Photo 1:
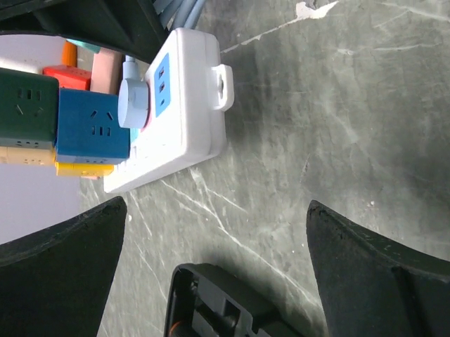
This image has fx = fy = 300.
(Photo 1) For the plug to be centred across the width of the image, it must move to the right.
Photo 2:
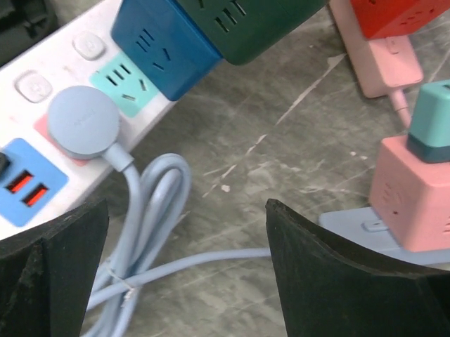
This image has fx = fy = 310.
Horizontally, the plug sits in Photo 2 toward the right.
